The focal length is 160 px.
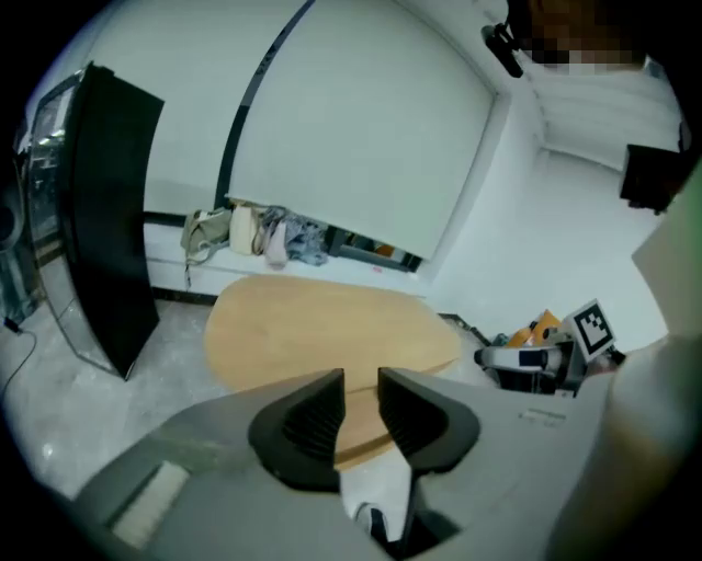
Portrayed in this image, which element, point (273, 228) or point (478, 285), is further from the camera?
point (478, 285)

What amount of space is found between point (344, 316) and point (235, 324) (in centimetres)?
33.6

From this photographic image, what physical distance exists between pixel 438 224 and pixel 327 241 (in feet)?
3.09

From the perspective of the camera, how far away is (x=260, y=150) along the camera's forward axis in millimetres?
723

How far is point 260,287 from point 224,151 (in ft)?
2.77

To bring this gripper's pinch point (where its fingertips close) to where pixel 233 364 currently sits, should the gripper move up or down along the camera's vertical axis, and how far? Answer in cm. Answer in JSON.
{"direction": "down", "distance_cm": 10.9}

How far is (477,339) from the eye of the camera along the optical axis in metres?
1.76

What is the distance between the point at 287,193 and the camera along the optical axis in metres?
0.91

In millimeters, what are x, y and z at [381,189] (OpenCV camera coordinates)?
(187, -647, 1026)

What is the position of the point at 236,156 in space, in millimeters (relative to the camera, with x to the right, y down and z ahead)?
(-695, -757, 706)

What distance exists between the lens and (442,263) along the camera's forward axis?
1346mm

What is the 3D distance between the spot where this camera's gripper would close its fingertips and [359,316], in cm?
48.2

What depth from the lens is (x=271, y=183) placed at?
85.2cm

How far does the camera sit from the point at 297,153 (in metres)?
0.79

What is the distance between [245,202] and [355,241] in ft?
3.21

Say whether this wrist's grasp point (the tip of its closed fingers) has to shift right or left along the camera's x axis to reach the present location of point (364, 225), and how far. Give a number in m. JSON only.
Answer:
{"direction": "right", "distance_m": 0.071}

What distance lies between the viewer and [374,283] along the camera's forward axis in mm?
1123

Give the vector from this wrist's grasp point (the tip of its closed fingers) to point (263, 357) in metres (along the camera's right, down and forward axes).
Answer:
(-0.202, 0.108, 0.203)

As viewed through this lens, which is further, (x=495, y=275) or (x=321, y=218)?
(x=495, y=275)

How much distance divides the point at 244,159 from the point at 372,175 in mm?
807

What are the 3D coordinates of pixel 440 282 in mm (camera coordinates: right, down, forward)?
(825, -12, 1463)

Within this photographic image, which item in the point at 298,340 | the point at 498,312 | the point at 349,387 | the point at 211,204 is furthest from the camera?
the point at 498,312

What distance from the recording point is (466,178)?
112.0 cm

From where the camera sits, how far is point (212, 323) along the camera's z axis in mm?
321

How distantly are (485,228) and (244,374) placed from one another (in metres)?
1.94

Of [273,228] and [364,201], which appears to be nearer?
[273,228]

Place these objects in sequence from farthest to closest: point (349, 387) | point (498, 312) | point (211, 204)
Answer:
point (498, 312)
point (211, 204)
point (349, 387)
